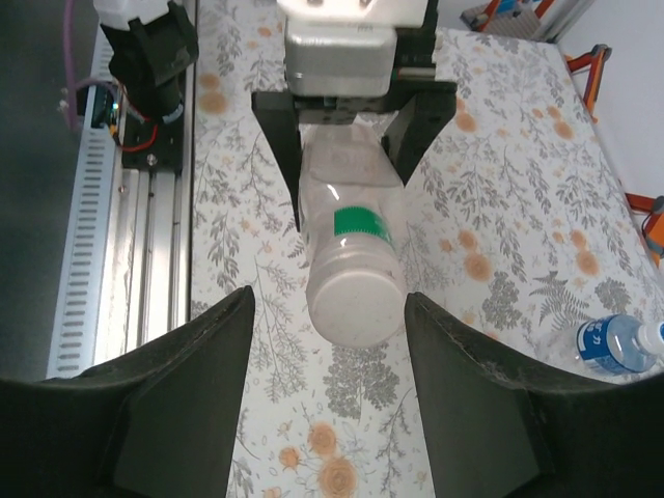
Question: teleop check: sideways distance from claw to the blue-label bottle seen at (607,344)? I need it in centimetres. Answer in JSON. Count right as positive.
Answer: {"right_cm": 29.6}

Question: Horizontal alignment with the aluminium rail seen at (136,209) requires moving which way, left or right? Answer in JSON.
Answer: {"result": "left"}

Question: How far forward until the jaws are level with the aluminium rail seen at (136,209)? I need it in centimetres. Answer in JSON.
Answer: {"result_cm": 26.7}

